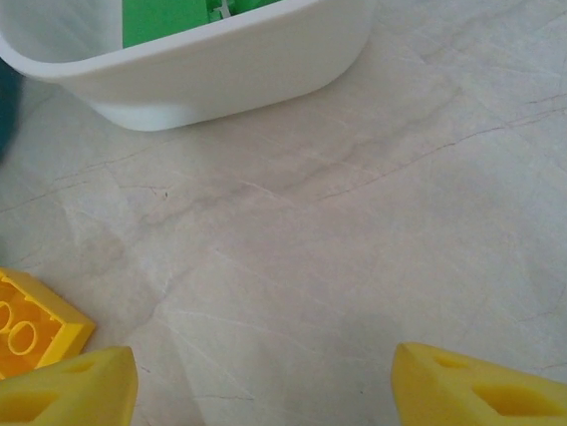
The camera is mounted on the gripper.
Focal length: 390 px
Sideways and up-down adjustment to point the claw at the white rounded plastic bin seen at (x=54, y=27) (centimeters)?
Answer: left 9.8 cm, up 7.2 cm
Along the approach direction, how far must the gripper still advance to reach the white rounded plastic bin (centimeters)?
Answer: 13.8 cm
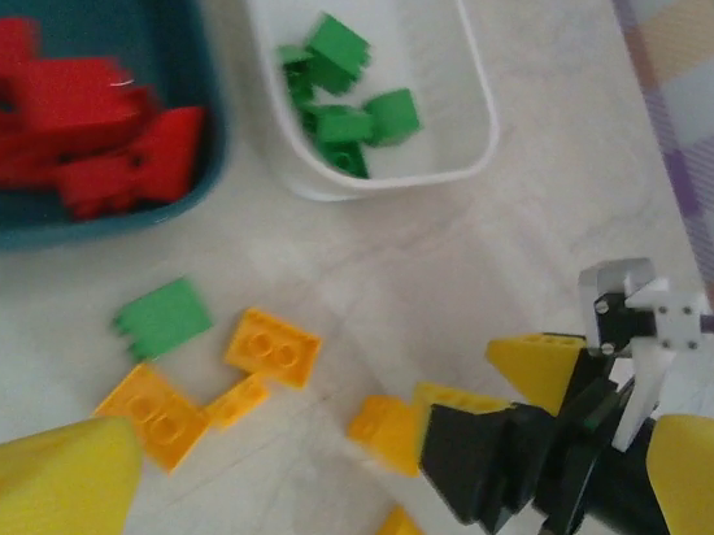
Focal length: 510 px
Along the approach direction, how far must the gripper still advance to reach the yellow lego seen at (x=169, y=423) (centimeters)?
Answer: 12.1 cm
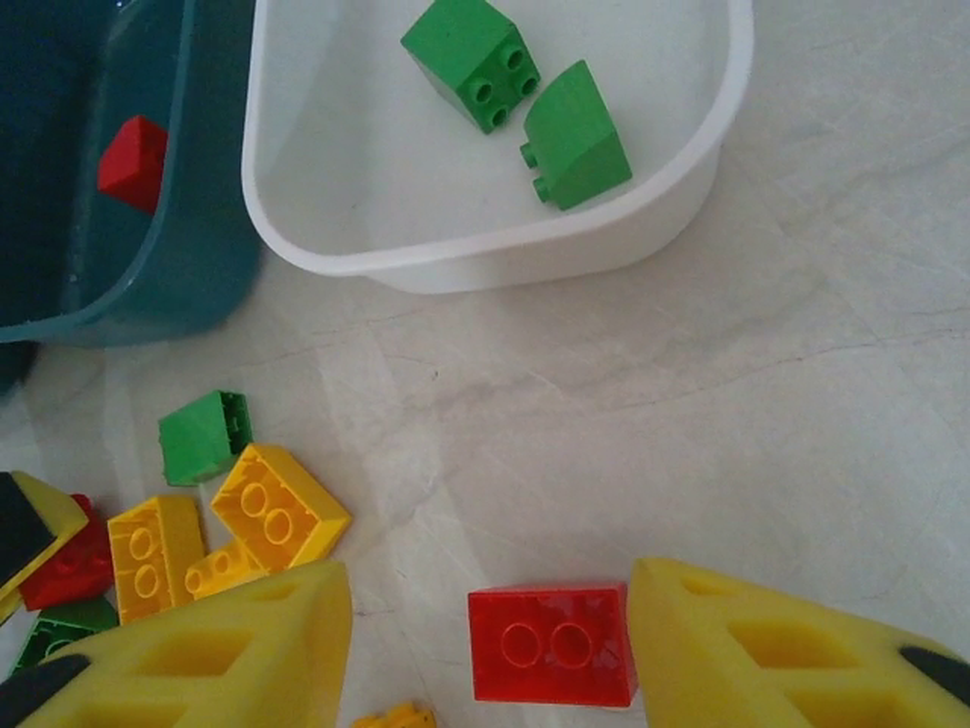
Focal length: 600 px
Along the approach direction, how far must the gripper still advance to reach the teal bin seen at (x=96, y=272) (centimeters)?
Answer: 24.7 cm
